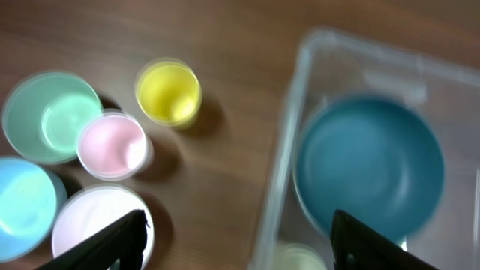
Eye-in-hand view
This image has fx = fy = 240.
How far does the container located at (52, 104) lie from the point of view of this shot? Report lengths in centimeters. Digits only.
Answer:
36
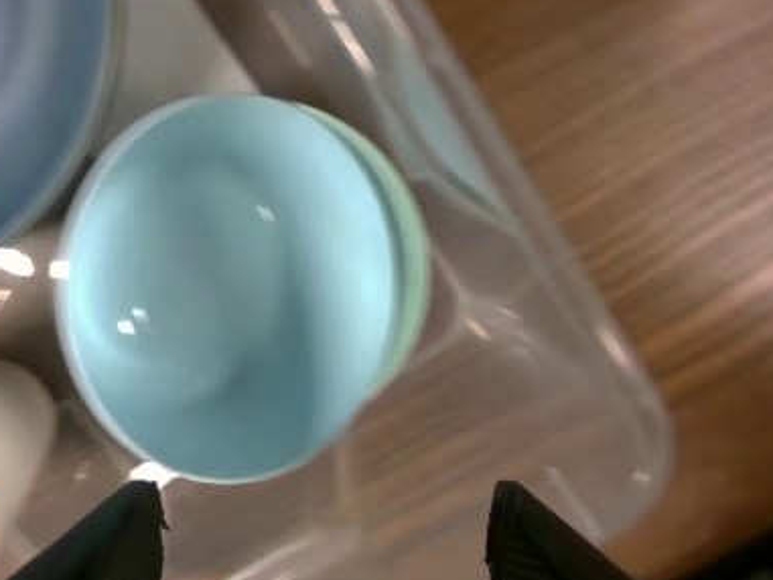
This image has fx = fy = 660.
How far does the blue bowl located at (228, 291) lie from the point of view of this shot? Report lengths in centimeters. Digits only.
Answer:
23
